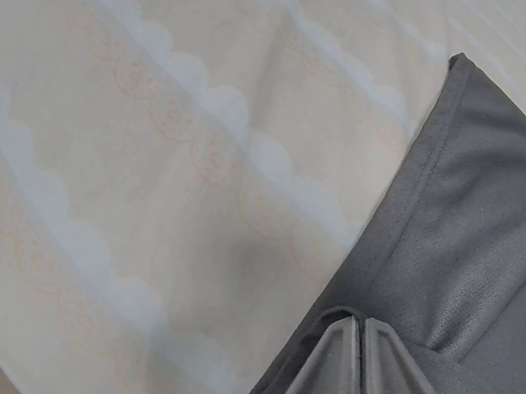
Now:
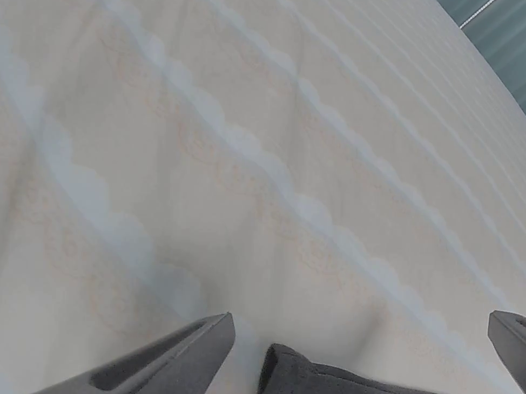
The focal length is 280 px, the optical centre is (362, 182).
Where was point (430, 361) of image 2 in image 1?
out of view
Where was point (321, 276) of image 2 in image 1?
[465, 46]
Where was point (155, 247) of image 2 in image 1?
[390, 7]
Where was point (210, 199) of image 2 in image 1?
out of view
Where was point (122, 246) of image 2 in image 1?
[375, 2]
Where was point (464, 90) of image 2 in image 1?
out of view
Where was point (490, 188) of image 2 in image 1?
out of view
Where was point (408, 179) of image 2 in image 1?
[501, 30]
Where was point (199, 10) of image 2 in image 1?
out of view
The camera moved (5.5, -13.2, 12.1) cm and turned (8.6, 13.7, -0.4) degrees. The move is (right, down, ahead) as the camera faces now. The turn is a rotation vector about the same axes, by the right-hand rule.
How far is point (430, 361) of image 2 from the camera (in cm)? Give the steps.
Same point in image 1: out of view, so can't triangulate
Estimated depth ≈ 15.4 cm
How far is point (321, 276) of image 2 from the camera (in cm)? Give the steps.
Same point in image 1: (465, 46)
Lens distortion: too large to triangulate
Estimated depth ≈ 13.7 cm
